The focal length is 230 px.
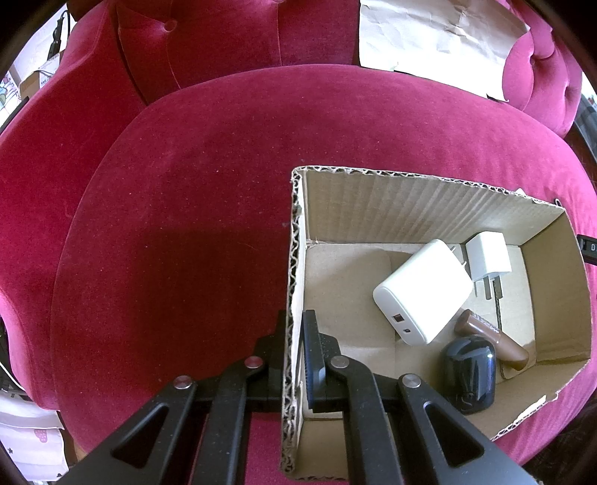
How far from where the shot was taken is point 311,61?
0.27 meters

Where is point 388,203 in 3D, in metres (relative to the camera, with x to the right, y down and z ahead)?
(0.047, -0.027, 0.107)

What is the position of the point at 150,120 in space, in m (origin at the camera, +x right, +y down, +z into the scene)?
(-0.210, -0.197, 0.238)

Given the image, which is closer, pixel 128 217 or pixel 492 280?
pixel 492 280

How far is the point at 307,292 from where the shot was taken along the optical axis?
0.444ft

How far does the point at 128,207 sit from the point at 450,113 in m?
0.38

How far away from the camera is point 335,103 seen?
8.08 inches

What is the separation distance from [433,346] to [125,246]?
9.65 inches

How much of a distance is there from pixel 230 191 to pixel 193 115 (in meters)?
0.15

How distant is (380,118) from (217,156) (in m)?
0.17

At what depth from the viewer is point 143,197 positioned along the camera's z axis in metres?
0.18

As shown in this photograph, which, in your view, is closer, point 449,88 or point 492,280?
point 492,280

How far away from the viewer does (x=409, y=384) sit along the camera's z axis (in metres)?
0.06

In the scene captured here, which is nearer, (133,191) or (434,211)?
(434,211)

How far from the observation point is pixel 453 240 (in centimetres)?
13.4

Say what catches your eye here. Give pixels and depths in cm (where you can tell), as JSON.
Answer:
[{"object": "black rounded case", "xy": [468, 373], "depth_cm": 8.4}, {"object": "brown tube", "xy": [492, 340]}, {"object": "open cardboard box", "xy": [410, 197], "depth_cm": 10.1}, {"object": "large white charger", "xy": [421, 291], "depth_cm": 10.4}, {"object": "small white plug", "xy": [487, 257], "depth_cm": 11.2}]

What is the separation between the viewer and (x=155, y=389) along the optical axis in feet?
0.38

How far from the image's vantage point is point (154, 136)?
0.22 m
